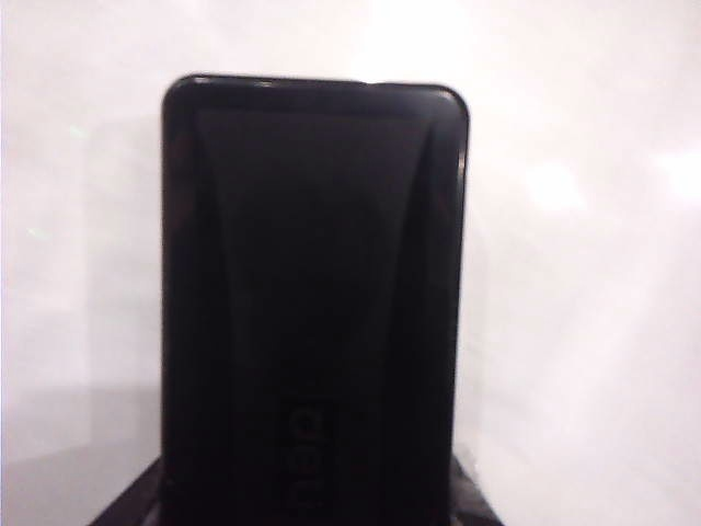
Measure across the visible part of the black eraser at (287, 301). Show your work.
Actual size ≈ 4.9 cm
Edge pixels: (163, 299), (457, 306)
Size in pixels = √((457 - 163)² + (306 - 299)²) = 294 px
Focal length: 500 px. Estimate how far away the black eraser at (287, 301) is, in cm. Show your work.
Depth = focal length · actual size / size in pixels = 500 · 4.9 / 294 = 8.3 cm
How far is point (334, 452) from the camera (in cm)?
8.8
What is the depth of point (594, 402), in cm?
12.1
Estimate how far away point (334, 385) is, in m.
0.09
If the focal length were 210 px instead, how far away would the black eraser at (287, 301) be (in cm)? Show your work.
Depth = focal length · actual size / size in pixels = 210 · 4.9 / 294 = 3.5 cm
